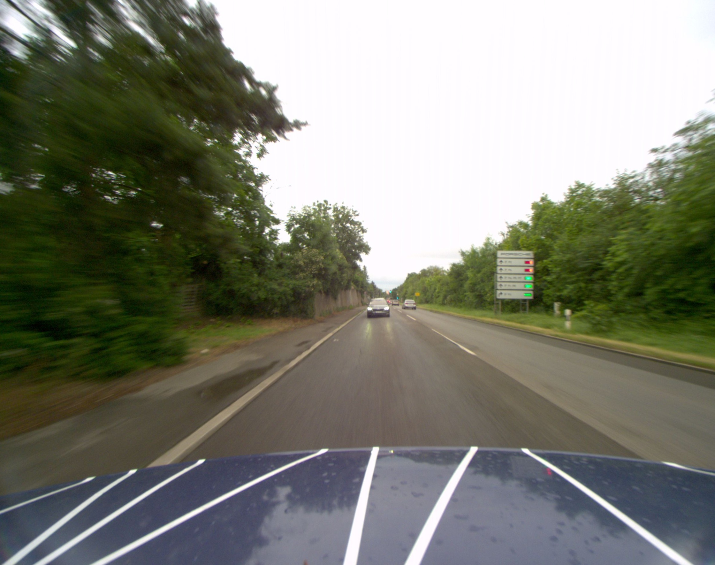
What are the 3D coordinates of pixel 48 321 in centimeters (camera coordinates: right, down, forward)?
(-441, 58, 446)

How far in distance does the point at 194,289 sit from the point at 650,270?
797 inches

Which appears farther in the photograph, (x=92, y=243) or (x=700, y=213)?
(x=700, y=213)

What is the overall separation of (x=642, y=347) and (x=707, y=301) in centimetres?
280

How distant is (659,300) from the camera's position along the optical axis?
413 inches

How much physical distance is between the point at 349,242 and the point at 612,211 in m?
23.5

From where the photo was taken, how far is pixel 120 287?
5.95 metres

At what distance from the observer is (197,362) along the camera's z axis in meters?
6.82

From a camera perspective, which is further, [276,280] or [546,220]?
[546,220]

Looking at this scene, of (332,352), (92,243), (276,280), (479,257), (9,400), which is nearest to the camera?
(9,400)

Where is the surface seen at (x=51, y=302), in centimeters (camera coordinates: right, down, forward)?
(-460, 32, 473)

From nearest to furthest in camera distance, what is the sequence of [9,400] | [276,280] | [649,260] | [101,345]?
[9,400] < [101,345] < [649,260] < [276,280]

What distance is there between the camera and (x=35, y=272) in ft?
14.1

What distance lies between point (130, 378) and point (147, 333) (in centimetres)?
83

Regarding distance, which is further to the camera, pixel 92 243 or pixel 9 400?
pixel 92 243

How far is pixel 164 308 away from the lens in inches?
249

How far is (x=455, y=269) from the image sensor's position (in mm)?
37321

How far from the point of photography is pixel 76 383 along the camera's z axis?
14.7 feet

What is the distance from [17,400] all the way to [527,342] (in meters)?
12.2

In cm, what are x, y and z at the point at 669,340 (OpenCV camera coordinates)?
(1021, 189, 867)

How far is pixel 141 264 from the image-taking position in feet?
34.0

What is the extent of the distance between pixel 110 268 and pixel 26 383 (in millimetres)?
2542

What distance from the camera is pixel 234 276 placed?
565 inches
